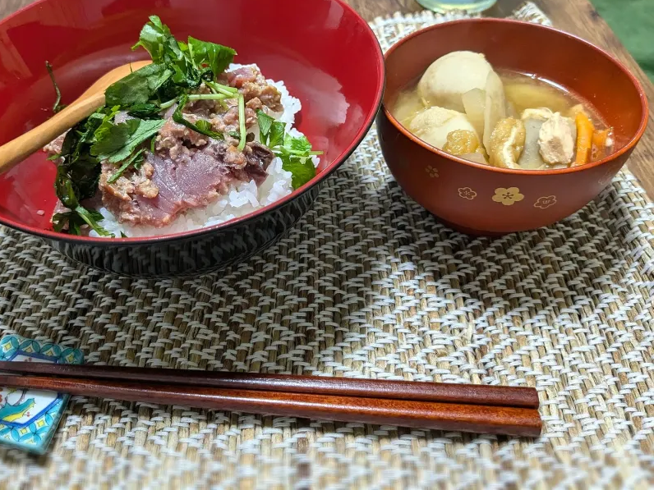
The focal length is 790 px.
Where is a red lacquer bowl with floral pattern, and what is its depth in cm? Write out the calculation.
Position in the image: (495, 185)
Edge pixels: (384, 156), (645, 94)
Apparent size = sqrt((645 - 384)**2 + (156 - 94)**2) = 268 px
True size ~ 11.3 cm
Distance = focal length * true size / apparent size = 790 * 11.3 / 268 = 33.3 cm
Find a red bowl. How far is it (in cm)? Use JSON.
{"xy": [106, 43], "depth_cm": 39.1}
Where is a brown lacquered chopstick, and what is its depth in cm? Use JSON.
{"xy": [283, 405], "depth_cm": 28.5}
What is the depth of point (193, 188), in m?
0.321
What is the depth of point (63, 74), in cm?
38.2
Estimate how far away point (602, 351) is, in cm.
30.3
